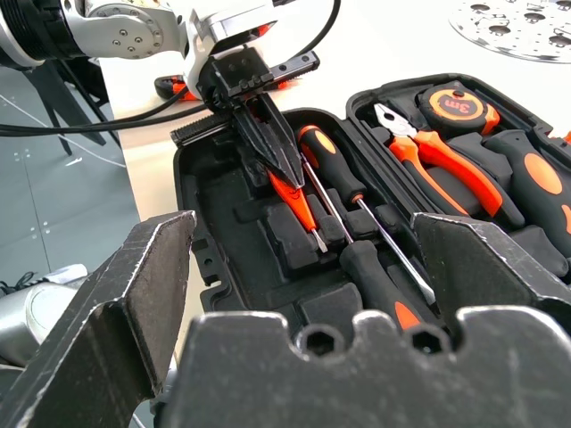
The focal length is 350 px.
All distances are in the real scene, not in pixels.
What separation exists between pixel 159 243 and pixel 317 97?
323 mm

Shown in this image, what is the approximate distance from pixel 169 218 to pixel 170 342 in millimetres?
28

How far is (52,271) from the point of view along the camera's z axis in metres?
1.177

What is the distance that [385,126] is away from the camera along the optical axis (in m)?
0.293

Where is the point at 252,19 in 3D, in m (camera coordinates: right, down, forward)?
(-0.019, -0.116, 0.213)

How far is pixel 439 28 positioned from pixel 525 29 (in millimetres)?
102

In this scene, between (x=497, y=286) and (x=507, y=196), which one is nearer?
(x=497, y=286)

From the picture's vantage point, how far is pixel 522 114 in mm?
291

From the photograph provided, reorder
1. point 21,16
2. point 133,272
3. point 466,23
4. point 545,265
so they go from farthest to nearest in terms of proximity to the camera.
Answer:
point 466,23, point 21,16, point 545,265, point 133,272

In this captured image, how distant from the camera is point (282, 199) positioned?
0.264 meters

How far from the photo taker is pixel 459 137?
281 millimetres

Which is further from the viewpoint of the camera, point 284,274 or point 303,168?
point 303,168

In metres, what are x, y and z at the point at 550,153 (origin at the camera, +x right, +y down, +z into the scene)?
(0.203, -0.043, 0.268)

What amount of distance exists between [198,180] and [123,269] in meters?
0.214

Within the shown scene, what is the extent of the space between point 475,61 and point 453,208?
0.265m

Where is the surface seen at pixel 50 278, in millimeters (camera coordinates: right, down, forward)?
(-716, 208, 1083)

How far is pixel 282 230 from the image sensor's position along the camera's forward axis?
230 mm

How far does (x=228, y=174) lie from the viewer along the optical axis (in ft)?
0.944

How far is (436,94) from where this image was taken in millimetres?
313

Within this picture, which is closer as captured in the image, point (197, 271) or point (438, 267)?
point (438, 267)

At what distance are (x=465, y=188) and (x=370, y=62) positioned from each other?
8.65 inches

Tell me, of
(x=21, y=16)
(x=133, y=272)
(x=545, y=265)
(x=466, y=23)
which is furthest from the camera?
(x=466, y=23)

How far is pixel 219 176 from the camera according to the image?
0.934ft
